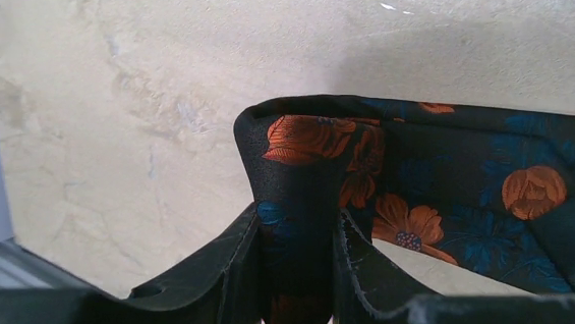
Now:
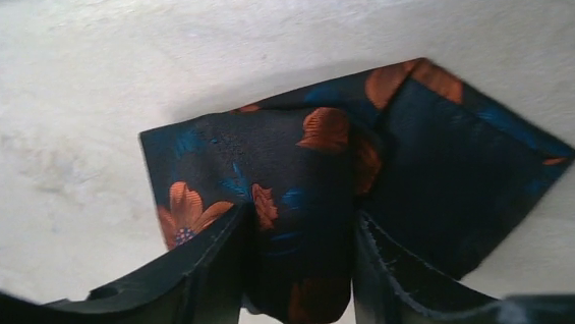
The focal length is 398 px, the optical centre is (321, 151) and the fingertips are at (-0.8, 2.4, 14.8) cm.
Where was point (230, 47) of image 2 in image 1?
[428, 26]
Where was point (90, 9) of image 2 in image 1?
out of view
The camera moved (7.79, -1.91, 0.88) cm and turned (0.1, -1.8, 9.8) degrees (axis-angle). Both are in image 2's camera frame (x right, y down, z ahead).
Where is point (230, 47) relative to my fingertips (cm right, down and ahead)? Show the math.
In image 1: (428, 26)
Lens distortion: small
With the camera's turn undone = (428, 26) rotated by (-0.1, 1.8, -9.8) degrees = (418, 8)
Parallax in x = 418 − 230 = 188 px
Pixels from centre = 418 − 321 = 97 px
Depth = (focal length × move right − pixels from centre × move ahead) ÷ parallax = (398 × 7.79 − 97 × 0.88) ÷ 188 = (3100.42 − 85.36) ÷ 188 = 3015.06 ÷ 188 = 16.0 cm
Right of the camera = (x − centre x) × depth ÷ focal length = (230 − 321) × 16.0 ÷ 398 = -3.7 cm
Down from the camera = (y − centre y) × depth ÷ focal length = (47 − 151) × 16.0 ÷ 398 = -4.2 cm
From the fingertips = (right, down, depth) − fingertips = (-3.7, -4.2, 16.0) − (-0.8, 2.4, 14.8) = (-2.9, -6.6, 1.2) cm
Between the fingers? no
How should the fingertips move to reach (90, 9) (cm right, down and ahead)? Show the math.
In image 1: out of view, so can't triangulate
Estimated depth ≈ 18.5 cm
Right of the camera ≈ -10.9 cm
Down from the camera ≈ -6.7 cm
From the fingertips = (right, down, depth) − fingertips = (-10.9, -6.7, 18.5) − (-0.8, 2.4, 14.8) = (-10.1, -9.1, 3.7) cm
Between the fingers? no
